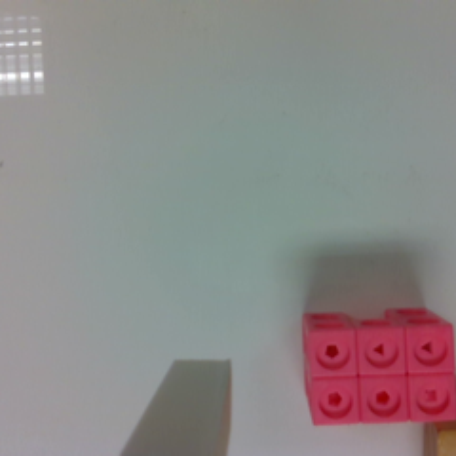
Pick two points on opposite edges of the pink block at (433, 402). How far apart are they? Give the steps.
Real size ≈ 1.8 cm
Endpoints: (433, 375), (433, 420)
Size in the image = 420 - 375 = 45 px
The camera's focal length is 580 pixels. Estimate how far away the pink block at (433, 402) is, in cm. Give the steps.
Distance from the camera = focal length * real size / size in the image = 580 * 1.8 / 45 = 23.2 cm
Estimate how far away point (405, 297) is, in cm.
27.2
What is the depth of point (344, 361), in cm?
23.7
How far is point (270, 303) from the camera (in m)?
0.27
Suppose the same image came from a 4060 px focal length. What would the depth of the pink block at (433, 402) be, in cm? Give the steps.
Distance from the camera = focal length * real size / size in the image = 4060 * 1.8 / 45 = 162.4 cm
